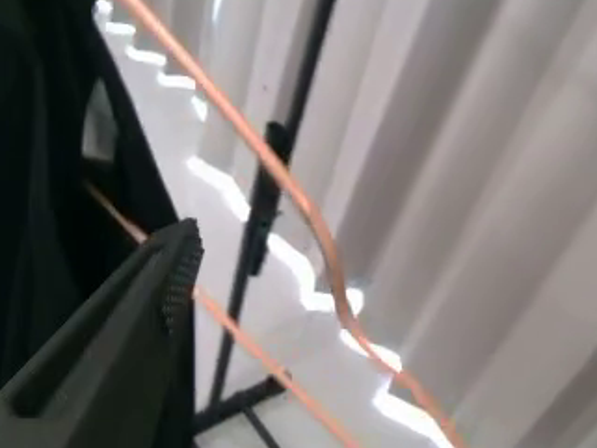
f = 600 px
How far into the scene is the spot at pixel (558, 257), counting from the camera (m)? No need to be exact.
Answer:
around 1.0m
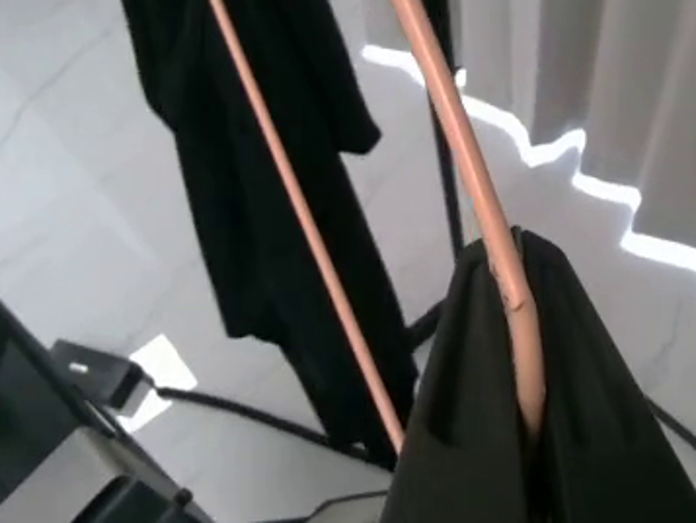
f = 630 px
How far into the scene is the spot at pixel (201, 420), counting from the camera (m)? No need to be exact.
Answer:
around 1.3m
